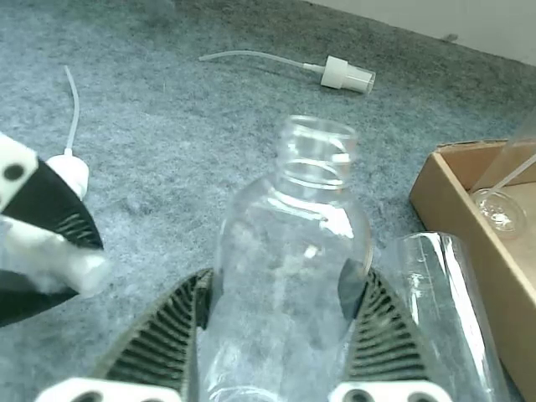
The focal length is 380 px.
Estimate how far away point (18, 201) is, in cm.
12.1
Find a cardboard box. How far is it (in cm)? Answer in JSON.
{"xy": [503, 263], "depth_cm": 17.6}
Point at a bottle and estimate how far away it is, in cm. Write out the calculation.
Pixel: (295, 250)
Edges: (216, 252), (364, 277)
Apparent size = √((364 − 216)² + (277 − 252)²) = 150 px
True size ≈ 4.8 cm
Depth = focal length × true size / apparent size = 380 × 4.8 / 150 = 12.2 cm
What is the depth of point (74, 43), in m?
0.317
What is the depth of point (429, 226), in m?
0.229
